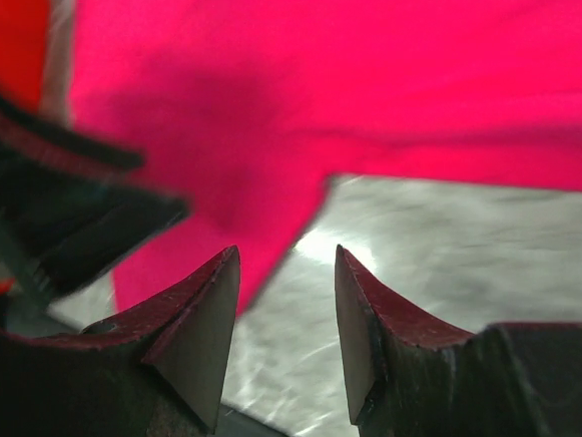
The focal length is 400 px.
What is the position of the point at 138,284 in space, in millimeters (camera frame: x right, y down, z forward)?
(-116, 50, 302)

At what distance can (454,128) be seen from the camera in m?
0.198

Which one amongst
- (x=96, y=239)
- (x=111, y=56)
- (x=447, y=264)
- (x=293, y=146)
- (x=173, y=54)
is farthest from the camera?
(x=111, y=56)

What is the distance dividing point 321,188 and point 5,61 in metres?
0.259

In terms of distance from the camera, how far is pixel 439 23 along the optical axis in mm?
196

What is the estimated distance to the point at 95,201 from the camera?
18.0cm

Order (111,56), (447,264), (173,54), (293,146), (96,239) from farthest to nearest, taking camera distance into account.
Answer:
(111,56)
(173,54)
(293,146)
(447,264)
(96,239)

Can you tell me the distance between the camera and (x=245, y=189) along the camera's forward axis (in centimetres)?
25.3

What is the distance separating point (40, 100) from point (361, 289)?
0.345 metres

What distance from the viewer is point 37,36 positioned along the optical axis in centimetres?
31.1

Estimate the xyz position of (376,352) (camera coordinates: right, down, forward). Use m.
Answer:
(0.015, 0.024, 0.070)

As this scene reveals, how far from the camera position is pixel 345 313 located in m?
0.114

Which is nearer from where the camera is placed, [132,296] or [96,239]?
[96,239]

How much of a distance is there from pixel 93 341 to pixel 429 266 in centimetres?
18.2

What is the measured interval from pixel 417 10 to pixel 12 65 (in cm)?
29.6

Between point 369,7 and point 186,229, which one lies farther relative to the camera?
point 186,229

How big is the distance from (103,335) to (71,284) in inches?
4.93

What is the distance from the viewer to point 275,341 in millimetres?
258

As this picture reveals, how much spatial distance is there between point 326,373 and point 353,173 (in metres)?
0.124

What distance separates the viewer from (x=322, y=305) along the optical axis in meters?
0.242

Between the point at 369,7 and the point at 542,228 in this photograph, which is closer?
the point at 542,228

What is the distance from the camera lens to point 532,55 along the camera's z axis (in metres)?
0.180

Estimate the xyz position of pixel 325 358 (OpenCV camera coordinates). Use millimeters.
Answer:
(21, 86, 245)
